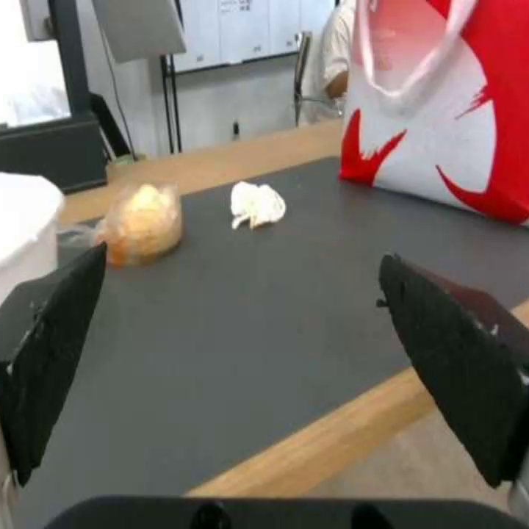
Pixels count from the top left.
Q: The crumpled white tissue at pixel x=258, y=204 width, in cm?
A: 7.0 cm
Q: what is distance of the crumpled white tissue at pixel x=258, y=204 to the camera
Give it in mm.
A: 443 mm
